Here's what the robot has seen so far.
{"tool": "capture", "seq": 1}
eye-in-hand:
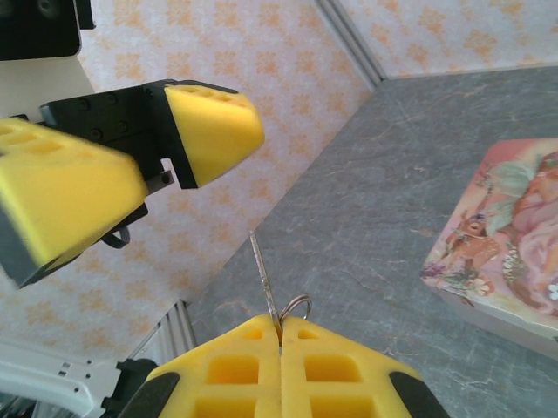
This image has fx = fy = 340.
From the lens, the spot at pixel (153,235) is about 0.742 m away.
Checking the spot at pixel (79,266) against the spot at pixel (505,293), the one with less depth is the spot at pixel (505,293).
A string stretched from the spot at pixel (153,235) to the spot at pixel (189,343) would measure 0.242 m.
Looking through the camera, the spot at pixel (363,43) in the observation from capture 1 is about 0.790 m away.
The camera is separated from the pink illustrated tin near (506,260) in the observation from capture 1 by 0.278 m.
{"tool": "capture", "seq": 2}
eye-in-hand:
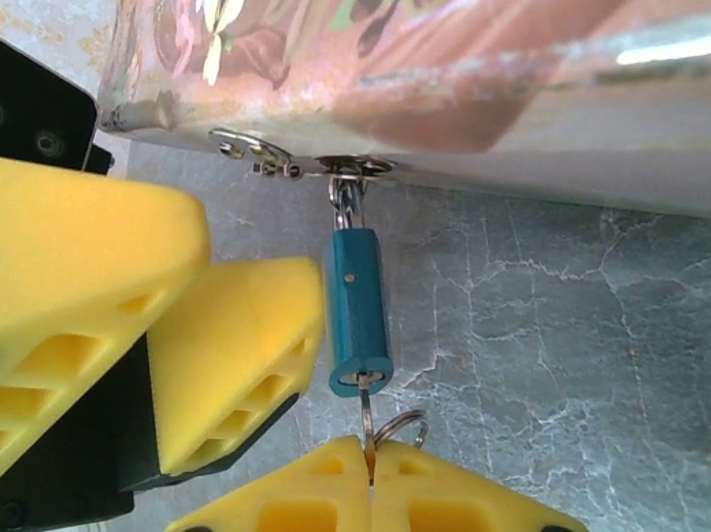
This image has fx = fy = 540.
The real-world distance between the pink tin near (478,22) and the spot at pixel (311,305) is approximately 0.082 m.
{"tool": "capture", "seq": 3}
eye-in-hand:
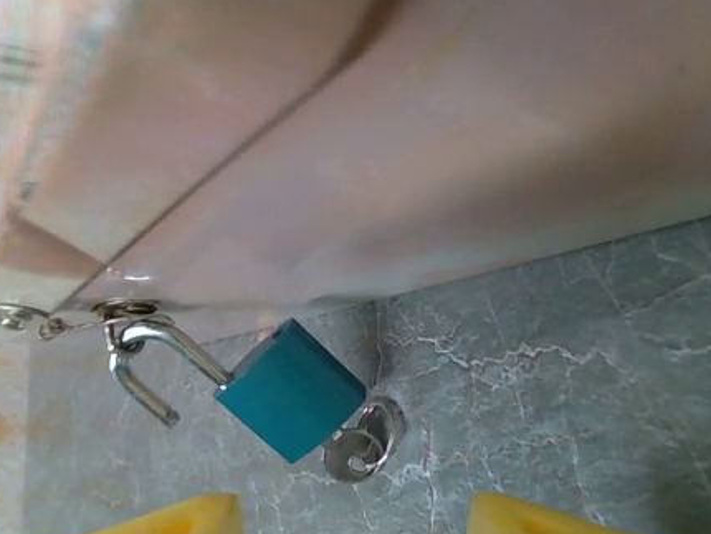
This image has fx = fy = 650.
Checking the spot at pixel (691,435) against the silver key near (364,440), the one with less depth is the spot at pixel (691,435).
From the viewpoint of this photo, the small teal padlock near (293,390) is 0.139 m away.
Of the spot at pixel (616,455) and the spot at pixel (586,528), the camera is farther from the spot at pixel (616,455).
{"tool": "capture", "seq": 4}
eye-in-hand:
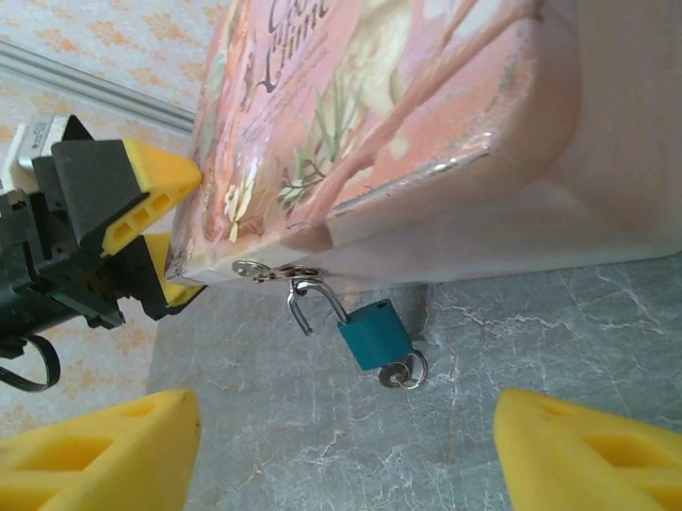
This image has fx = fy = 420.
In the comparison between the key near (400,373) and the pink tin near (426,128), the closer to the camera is the pink tin.
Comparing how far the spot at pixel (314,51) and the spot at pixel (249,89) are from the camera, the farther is the spot at pixel (249,89).
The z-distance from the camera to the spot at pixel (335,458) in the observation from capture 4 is 0.217 m.
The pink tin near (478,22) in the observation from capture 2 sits 0.050 m from the camera.
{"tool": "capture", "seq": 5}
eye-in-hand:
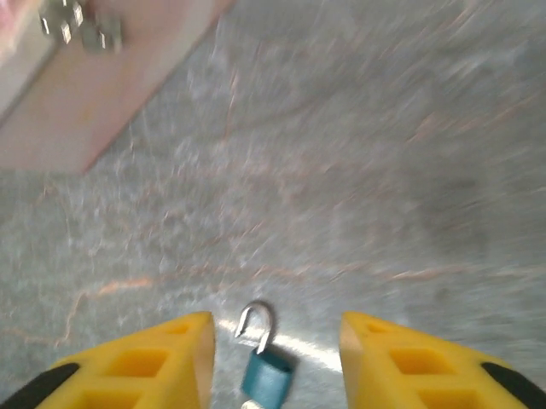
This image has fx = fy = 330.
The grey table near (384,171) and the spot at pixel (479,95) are 0.051 m apart.
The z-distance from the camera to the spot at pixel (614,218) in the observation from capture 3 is 0.092 m.
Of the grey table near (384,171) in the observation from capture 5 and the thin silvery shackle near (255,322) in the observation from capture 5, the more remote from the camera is the thin silvery shackle.
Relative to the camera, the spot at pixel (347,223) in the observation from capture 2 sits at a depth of 0.096 m.
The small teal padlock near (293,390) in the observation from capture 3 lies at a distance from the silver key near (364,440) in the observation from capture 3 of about 0.028 m.
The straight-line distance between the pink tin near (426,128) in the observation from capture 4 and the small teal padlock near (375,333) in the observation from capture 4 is 0.109 m.
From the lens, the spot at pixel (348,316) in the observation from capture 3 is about 0.167 m away.
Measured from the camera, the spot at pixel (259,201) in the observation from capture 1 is 0.824 m away.
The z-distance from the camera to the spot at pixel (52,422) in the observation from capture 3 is 0.520 m.
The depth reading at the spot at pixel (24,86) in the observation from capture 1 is 0.156 m.
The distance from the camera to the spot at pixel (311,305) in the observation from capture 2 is 0.122 m.
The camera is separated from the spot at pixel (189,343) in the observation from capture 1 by 0.664 m.
